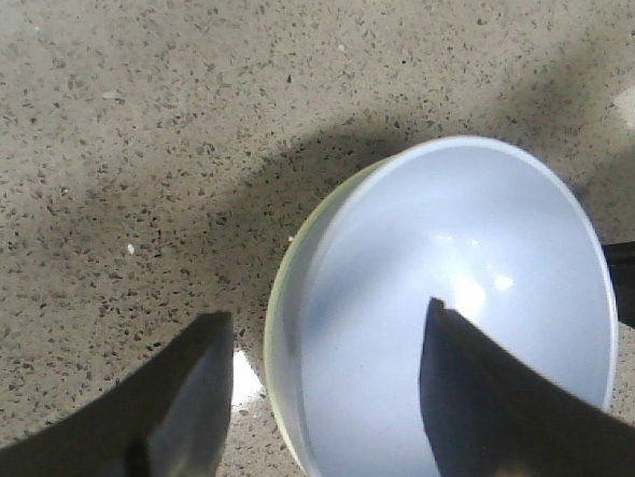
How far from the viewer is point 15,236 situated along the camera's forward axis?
0.203 metres

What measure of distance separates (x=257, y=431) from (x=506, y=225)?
0.133 m

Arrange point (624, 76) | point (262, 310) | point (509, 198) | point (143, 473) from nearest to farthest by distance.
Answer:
point (143, 473)
point (509, 198)
point (262, 310)
point (624, 76)

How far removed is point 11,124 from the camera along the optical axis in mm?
203

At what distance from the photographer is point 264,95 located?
226 millimetres

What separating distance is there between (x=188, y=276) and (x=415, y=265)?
0.319ft

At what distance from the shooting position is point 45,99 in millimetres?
206

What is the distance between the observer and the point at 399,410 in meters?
0.224

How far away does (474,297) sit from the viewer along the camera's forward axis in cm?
23.7

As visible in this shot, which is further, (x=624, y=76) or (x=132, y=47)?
(x=624, y=76)

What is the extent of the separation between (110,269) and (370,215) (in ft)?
0.344

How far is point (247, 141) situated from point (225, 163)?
0.51 inches

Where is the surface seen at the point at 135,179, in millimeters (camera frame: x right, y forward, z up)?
(-73, 213, 24)

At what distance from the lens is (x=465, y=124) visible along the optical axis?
9.75 inches

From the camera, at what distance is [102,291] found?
0.210 metres

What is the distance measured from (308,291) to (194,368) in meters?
0.054

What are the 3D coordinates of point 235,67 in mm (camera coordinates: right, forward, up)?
(-35, 223, 73)

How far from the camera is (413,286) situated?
0.232 m

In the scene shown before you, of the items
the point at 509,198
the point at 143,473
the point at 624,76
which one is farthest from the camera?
the point at 624,76

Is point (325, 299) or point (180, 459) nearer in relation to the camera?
point (180, 459)

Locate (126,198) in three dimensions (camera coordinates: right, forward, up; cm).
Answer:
(-7.6, 21.2, 1.6)

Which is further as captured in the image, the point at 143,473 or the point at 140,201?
the point at 140,201

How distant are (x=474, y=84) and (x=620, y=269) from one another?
10.6cm
